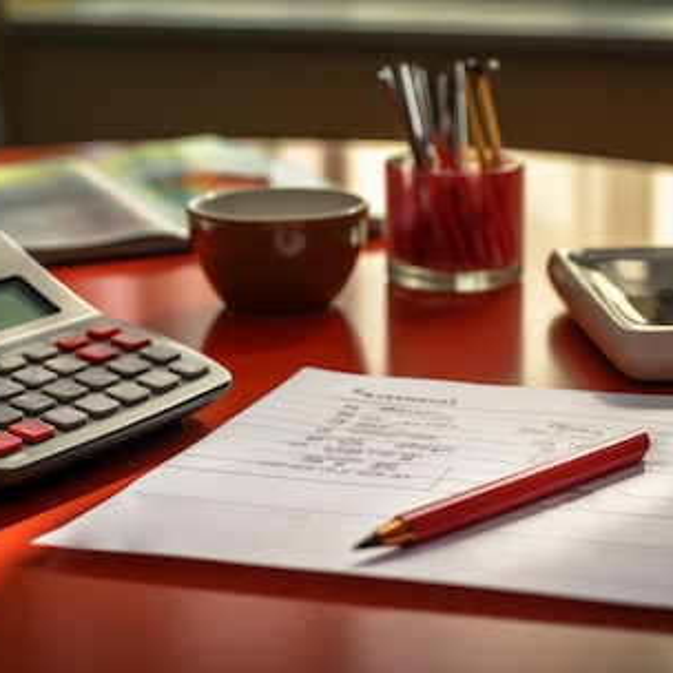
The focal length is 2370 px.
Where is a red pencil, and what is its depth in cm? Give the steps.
Location: (510, 492)
Edge pixels: (355, 547), (649, 441)
Apparent size = √((649 - 355)² + (547 - 441)²) = 313 px
True size ≈ 10.7 cm
Depth = focal length × true size / apparent size = 2370 × 10.7 / 313 = 81.0 cm
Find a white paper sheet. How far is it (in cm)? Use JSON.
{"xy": [594, 536], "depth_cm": 79.6}
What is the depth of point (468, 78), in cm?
113.5
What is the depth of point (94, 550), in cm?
79.9
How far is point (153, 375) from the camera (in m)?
0.900
